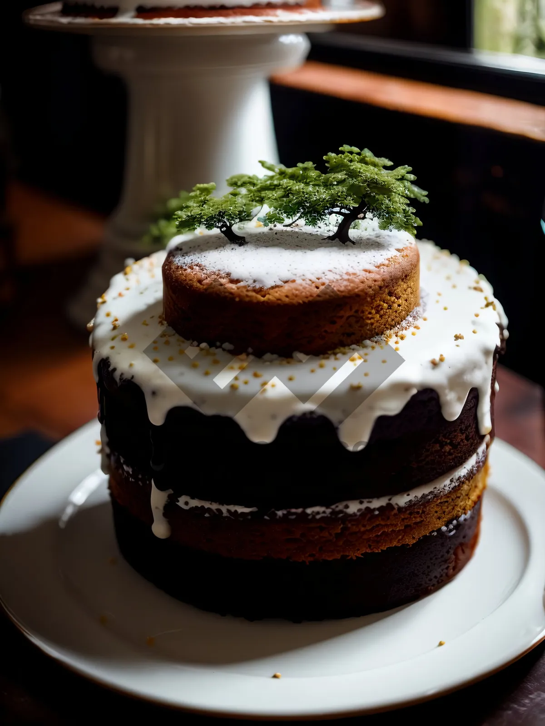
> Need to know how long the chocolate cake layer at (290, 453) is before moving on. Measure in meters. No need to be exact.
~0.16 meters.
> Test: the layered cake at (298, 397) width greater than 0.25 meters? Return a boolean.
False
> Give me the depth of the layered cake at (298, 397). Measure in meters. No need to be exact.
~0.52 meters.
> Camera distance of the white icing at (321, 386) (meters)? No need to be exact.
~0.53 meters.
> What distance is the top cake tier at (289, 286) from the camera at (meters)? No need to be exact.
~0.54 meters.
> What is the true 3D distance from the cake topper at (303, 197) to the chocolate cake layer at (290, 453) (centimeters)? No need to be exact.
~12 centimeters.
